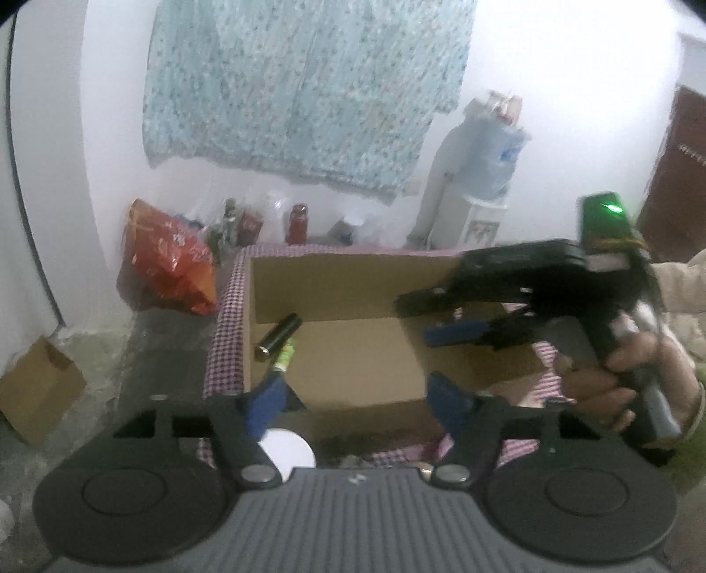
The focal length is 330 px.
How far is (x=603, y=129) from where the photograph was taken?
1463 millimetres

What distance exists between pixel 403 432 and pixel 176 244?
901 mm

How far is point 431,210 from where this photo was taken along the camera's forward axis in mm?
1624

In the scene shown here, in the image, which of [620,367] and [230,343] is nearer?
[620,367]

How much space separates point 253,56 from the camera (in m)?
0.984

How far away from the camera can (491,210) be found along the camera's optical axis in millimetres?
1416

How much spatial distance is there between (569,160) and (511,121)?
2.362ft

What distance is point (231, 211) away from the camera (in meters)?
1.309

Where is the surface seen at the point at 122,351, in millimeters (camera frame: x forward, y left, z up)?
(860, 746, -163)

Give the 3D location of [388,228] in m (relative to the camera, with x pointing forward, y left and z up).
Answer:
(1.626, -0.169, 0.359)

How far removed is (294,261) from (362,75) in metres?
1.143

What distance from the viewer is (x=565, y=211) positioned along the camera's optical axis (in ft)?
5.933

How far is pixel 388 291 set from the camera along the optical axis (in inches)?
18.61

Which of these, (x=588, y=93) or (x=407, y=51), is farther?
(x=588, y=93)

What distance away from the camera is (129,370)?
0.815 meters

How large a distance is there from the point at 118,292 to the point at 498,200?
1.609 m

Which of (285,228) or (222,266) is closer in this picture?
(222,266)

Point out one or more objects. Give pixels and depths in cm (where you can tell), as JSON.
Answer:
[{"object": "red bag", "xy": [171, 259], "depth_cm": 87.9}, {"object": "pink checked cloth", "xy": [226, 334], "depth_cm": 42.1}, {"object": "black cylinder", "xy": [279, 334], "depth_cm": 41.8}, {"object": "open cardboard box", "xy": [354, 282], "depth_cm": 45.2}, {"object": "water dispenser", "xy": [477, 184]}, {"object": "green tube", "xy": [287, 355], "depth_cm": 40.6}]
